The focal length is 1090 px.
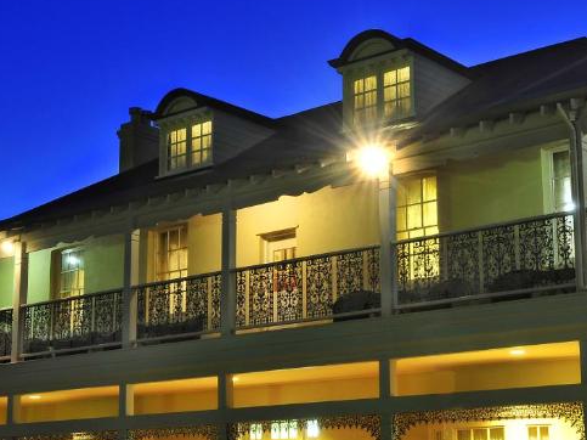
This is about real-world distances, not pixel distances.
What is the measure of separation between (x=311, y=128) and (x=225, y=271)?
16.8ft

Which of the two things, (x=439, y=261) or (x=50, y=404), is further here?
(x=50, y=404)

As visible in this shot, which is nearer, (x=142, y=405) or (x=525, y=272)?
(x=525, y=272)

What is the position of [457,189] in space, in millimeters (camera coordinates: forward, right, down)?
(16705, 2522, -480)

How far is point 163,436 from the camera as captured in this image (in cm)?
1692

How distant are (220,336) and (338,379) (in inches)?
95.6

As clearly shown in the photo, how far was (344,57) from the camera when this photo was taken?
58.6ft

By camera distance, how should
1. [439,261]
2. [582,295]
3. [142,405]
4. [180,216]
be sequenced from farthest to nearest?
1. [142,405]
2. [180,216]
3. [439,261]
4. [582,295]

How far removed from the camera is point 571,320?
12253 mm

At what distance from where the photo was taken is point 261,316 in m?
16.0

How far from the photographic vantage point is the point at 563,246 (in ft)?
42.7

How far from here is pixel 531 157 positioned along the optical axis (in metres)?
15.8

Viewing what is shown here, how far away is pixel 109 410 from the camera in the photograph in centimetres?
2052

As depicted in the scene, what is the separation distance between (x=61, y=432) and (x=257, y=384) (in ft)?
10.4

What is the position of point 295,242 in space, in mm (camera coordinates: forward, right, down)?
(18709, 47, 384)

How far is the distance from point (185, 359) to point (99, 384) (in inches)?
78.3

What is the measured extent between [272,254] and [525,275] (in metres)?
6.76

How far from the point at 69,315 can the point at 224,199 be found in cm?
451

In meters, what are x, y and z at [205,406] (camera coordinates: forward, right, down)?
(19.31, -1.53, 3.27)

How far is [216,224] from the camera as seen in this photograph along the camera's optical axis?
776 inches

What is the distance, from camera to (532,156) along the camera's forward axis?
15.8m

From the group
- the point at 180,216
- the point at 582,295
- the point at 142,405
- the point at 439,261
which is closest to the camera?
the point at 582,295

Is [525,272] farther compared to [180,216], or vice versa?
[180,216]
